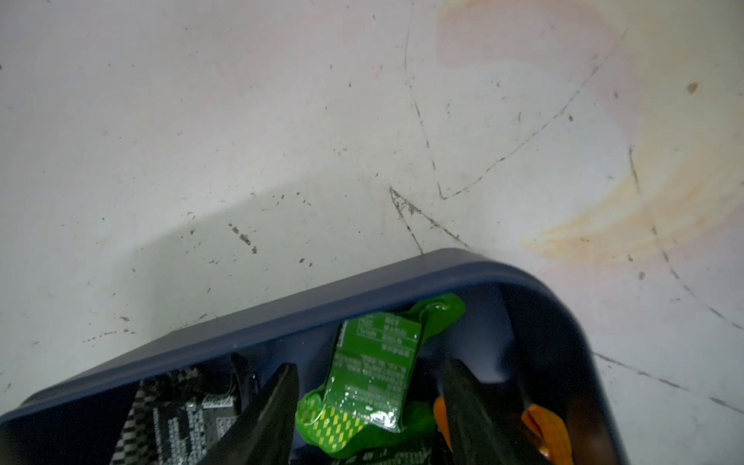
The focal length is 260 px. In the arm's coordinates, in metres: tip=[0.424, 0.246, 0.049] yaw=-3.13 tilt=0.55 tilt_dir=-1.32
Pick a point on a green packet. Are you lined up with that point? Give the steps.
Green packet: at (374, 374)
Where the gripper would land: (373, 366)
Error right in the picture ≈ 0.001 m
Error up in the picture ≈ -0.003 m
Picture right, in the arm's axes = (cos(yaw), sin(yaw)) = (cos(-3.13), sin(-3.13)) = (-1.000, -0.012)
Picture up, in the arm's axes = (-sin(yaw), cos(yaw)) = (0.012, -1.000)
Move = error right × picture right + error up × picture up = 0.001 × (-1.000, -0.012) + (-0.003) × (0.012, -1.000) = (-0.001, 0.003) m
Target = tip + move = (0.424, 0.246) + (-0.001, 0.003) = (0.423, 0.249) m
Distance to move = √((-0.001)² + 0.003²) = 0.003 m
Lined up (within 0.02 m)? 0.003 < 0.02, so yes
